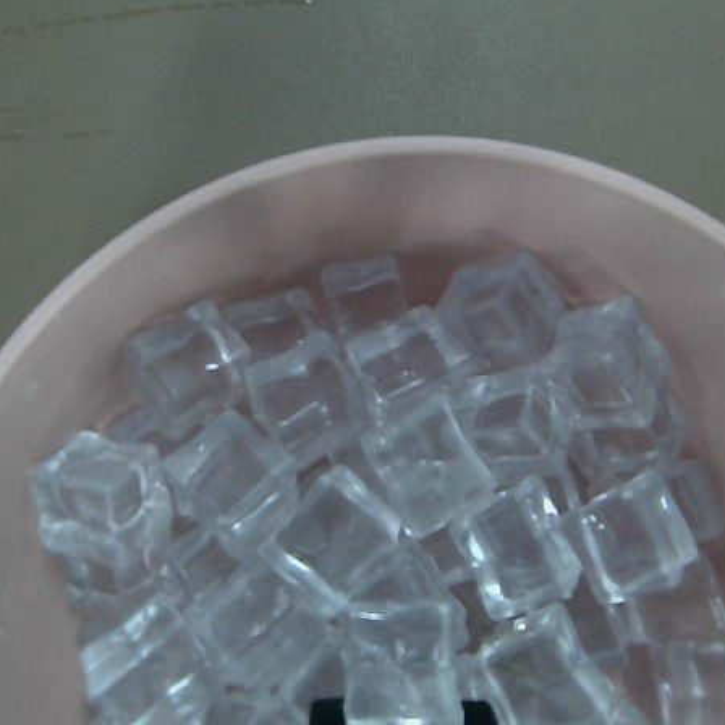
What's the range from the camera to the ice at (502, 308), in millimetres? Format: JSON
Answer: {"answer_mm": 181}
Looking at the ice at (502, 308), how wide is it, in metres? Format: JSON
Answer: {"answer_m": 0.025}
